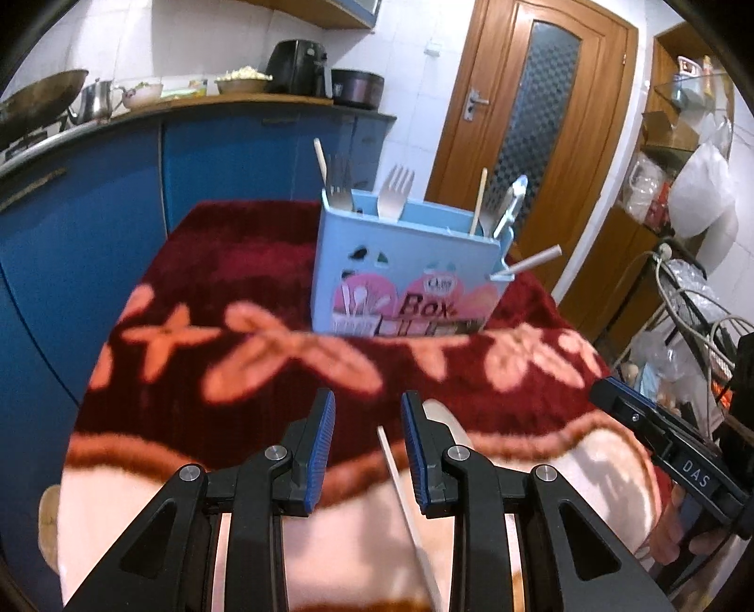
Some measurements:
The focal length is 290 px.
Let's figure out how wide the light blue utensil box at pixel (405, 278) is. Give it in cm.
12.7
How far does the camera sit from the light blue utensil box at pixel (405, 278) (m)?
0.227
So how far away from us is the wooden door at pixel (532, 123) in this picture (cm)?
99.7
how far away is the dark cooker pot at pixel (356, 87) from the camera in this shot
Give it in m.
1.005
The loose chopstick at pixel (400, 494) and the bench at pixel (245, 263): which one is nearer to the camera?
loose chopstick
